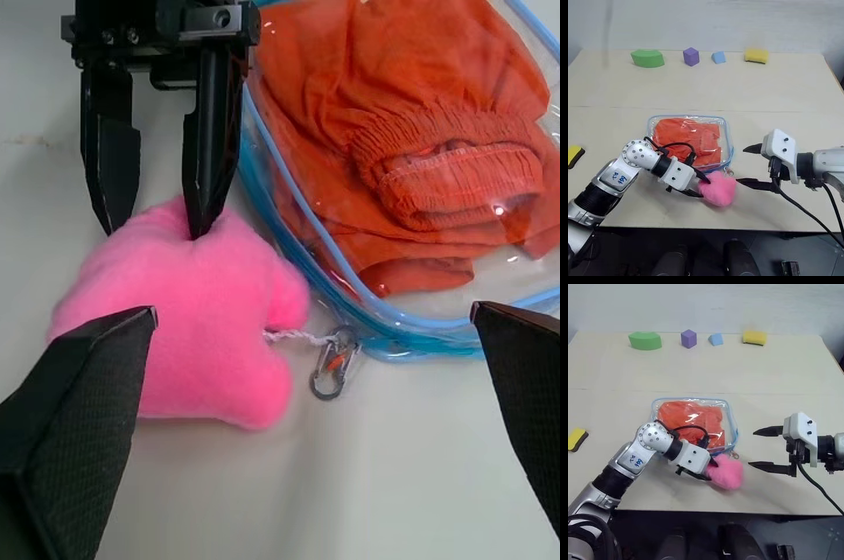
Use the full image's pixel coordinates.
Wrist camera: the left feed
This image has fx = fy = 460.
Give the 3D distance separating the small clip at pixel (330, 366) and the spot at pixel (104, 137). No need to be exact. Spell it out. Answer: Fourteen centimetres.
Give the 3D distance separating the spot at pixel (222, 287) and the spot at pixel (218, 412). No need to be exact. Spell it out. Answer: Five centimetres.
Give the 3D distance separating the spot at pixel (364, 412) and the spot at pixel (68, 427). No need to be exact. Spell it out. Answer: Sixteen centimetres.
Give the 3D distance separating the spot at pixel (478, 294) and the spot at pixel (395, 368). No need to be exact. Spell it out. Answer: Six centimetres.
